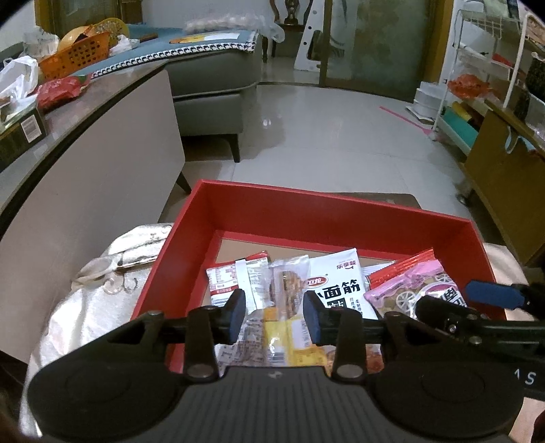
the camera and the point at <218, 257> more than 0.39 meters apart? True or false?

False.

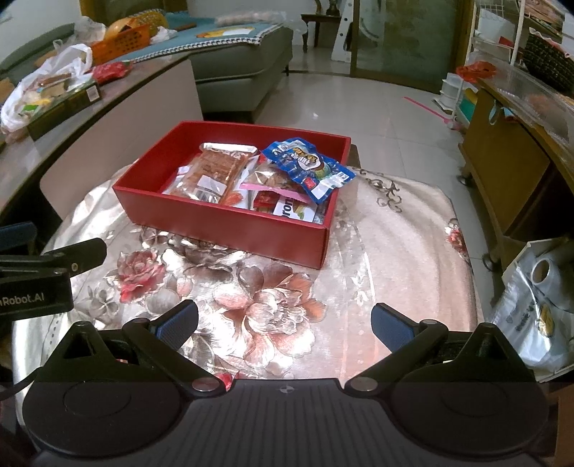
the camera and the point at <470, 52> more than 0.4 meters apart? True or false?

True.

